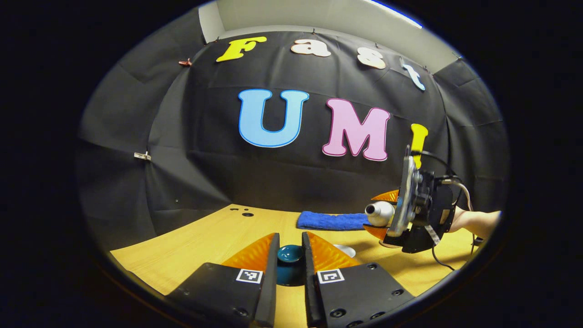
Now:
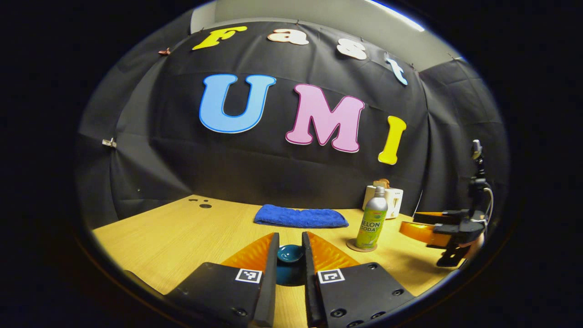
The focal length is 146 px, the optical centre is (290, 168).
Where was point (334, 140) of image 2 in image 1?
[365, 150]
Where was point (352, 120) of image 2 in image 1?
[380, 130]
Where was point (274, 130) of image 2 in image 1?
[311, 143]
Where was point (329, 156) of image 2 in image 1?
[362, 165]
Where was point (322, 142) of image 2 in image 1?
[355, 153]
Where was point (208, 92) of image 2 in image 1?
[245, 107]
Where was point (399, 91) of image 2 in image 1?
[419, 97]
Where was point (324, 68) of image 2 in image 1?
[349, 80]
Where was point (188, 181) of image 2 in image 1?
[227, 192]
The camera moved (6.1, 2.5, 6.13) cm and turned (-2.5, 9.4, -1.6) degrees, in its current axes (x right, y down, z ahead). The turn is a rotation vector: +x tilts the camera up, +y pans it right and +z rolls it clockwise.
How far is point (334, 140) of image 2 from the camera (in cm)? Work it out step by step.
Match in image 1: (365, 150)
Lens distortion: too large to triangulate
Estimated depth ≈ 61.5 cm
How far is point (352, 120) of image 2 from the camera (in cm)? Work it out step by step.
Match in image 1: (380, 130)
Lens distortion: too large to triangulate
Estimated depth ≈ 60.9 cm
